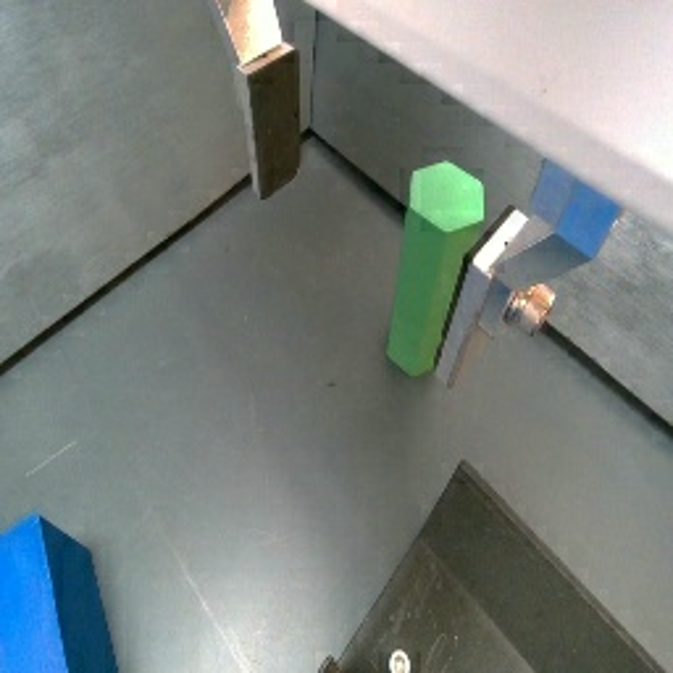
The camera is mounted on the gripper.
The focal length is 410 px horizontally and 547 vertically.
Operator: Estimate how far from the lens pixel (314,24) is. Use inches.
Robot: 14.8 inches
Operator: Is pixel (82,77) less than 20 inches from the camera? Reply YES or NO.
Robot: YES
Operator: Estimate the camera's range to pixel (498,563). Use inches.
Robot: 8.0 inches
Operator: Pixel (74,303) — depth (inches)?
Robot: 11.6 inches
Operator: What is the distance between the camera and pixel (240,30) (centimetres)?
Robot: 12.5 centimetres
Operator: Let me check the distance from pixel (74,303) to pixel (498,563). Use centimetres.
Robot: 30.0 centimetres
